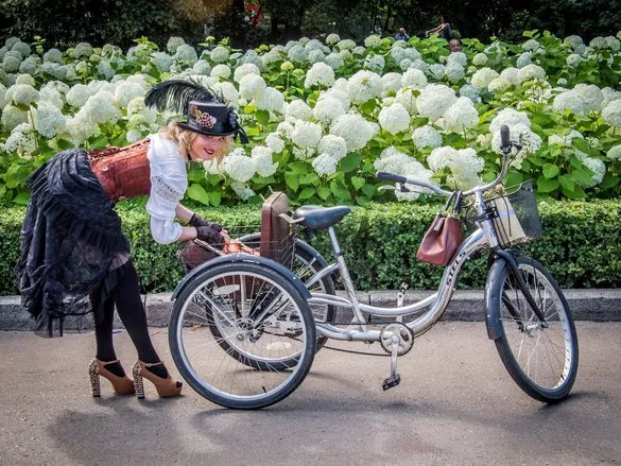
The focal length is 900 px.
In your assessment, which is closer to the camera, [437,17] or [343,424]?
[343,424]

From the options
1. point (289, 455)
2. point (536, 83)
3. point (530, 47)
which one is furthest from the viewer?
point (530, 47)

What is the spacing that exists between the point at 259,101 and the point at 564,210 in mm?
2637

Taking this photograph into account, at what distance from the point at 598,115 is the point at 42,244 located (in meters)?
5.16

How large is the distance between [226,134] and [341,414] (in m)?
1.49

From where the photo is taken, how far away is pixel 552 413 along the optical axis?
14.4 ft

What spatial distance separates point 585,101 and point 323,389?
4.21 metres

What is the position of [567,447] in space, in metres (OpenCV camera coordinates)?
(1.15, 0.96, 4.02)

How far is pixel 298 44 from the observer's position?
40.2 feet

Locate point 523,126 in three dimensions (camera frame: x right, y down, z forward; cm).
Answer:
(149, -74, 629)

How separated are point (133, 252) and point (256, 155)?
1.11 metres

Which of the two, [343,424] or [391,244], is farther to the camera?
[391,244]

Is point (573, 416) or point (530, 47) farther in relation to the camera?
point (530, 47)

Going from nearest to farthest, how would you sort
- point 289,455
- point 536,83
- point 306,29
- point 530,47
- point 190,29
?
point 289,455 < point 536,83 < point 530,47 < point 190,29 < point 306,29

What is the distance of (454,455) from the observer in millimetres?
3976

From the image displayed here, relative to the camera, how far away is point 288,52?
1202 cm

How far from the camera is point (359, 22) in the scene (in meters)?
23.2

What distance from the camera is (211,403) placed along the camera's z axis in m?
4.65

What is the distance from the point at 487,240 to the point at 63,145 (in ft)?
13.3

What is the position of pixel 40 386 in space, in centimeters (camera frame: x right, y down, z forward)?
(-147, 84, 494)

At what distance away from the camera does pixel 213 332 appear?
16.3 feet

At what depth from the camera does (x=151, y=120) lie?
23.7 feet

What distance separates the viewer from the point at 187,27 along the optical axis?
19.8 meters
